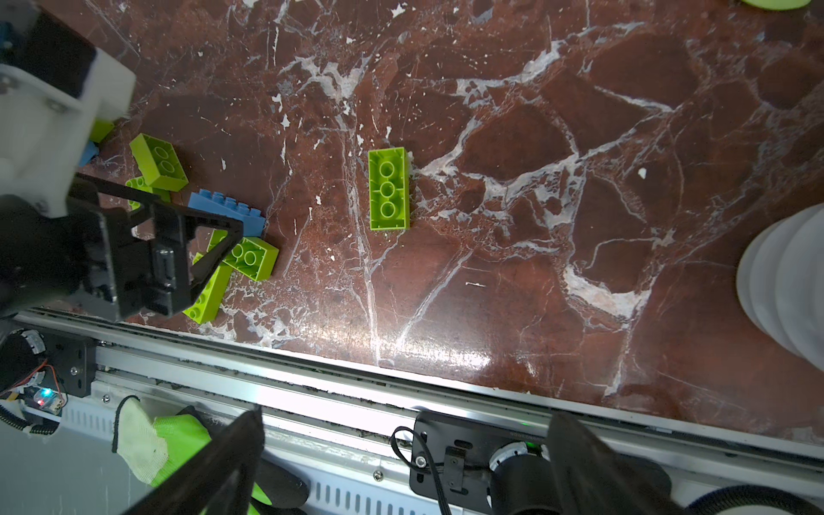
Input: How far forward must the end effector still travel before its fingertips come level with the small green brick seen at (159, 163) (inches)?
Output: Around 10.0 in forward.
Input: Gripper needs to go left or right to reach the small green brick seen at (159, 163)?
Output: Left!
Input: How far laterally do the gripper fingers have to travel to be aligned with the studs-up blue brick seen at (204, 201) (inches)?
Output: About 7.3 in left.
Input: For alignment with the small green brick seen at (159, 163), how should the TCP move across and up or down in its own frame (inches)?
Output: Move the gripper 9.8 in left and 1.4 in up.
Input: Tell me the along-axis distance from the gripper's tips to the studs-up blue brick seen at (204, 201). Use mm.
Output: Estimated 214 mm.
